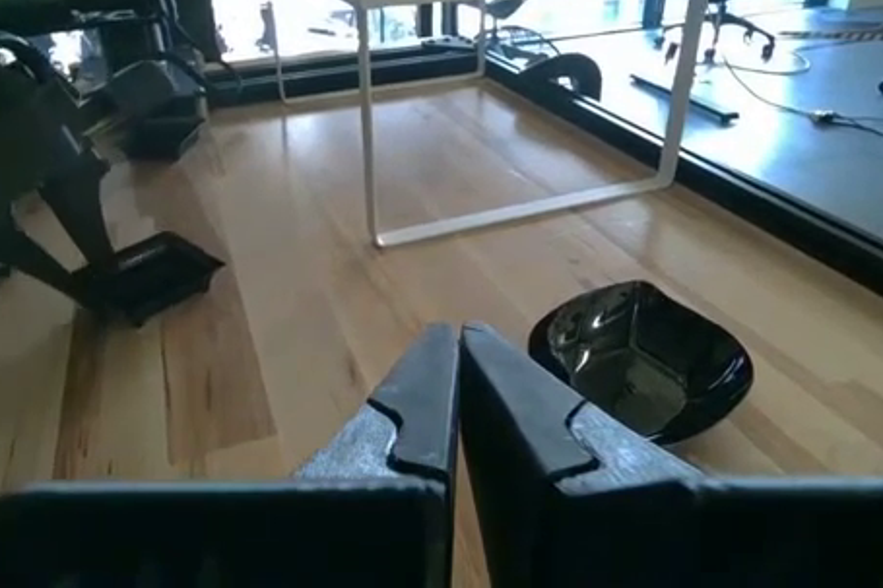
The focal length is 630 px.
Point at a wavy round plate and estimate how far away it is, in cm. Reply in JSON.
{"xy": [637, 356], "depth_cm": 28.8}
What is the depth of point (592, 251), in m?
0.381
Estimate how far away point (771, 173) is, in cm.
235.6
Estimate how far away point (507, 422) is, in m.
0.072
